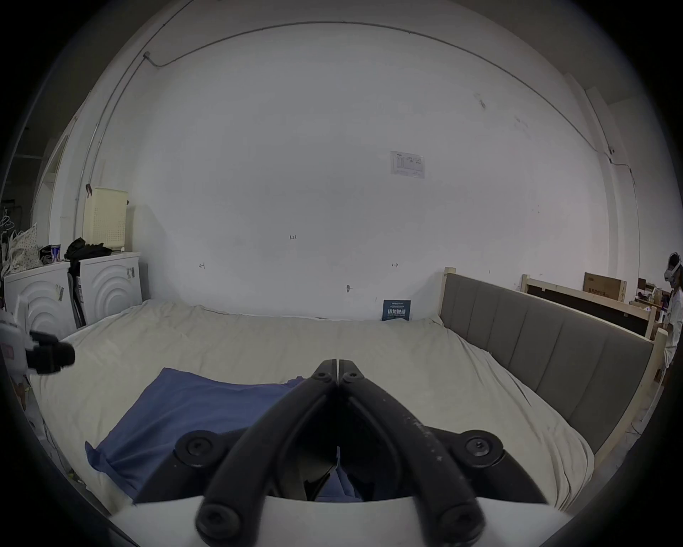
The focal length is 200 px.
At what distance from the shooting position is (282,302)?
1.205 metres

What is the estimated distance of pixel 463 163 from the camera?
3.660ft

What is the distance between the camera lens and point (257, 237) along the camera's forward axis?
3.778ft

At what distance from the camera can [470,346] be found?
730 mm

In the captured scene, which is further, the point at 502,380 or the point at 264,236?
the point at 264,236

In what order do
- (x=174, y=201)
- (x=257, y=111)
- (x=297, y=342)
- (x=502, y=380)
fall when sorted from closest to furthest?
(x=502, y=380) < (x=297, y=342) < (x=257, y=111) < (x=174, y=201)

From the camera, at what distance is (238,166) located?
1083 millimetres

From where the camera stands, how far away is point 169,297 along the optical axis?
1.181m

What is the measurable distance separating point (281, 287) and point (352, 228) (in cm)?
55.5

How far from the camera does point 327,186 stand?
1124 millimetres

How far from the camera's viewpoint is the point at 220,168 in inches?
42.39

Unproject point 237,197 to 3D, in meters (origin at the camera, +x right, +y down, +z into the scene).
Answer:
(-0.658, -0.487, 1.113)

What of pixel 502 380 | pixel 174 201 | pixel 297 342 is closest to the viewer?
pixel 502 380

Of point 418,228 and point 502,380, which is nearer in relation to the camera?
point 502,380

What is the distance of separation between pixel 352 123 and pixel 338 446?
57.01 inches

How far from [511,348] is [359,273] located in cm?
88.1

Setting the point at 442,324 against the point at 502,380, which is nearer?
the point at 502,380

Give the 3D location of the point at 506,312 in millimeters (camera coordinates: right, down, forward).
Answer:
(618, 142, 585)

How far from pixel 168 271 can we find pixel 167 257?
0.335ft

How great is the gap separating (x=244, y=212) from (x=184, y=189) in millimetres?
572

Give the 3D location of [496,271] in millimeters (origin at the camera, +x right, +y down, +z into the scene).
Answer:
(1150, -17, 1224)

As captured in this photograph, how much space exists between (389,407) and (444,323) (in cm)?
116.3

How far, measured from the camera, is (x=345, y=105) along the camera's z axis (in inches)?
41.01
